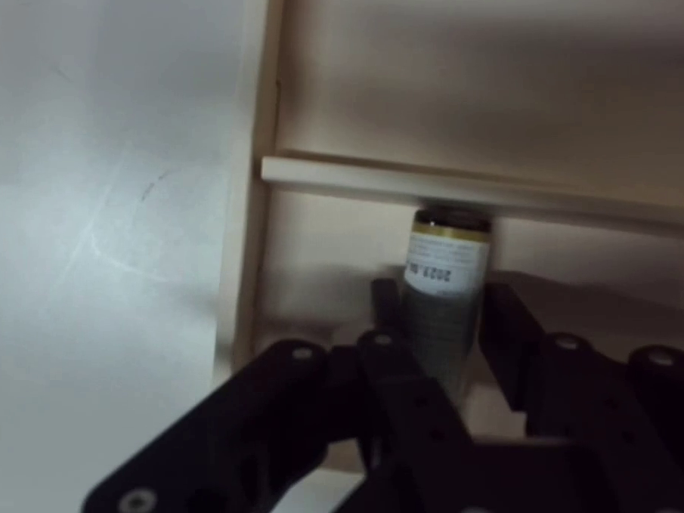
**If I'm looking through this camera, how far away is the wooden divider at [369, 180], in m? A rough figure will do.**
Around 0.16 m.

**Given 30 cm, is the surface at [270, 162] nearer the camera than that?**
Yes.

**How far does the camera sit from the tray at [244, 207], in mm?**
Around 156 mm.

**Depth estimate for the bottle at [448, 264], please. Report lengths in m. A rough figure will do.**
Around 0.16 m.

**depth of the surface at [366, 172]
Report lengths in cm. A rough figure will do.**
Around 16 cm.

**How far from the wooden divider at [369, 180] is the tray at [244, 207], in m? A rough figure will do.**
Around 0.04 m.

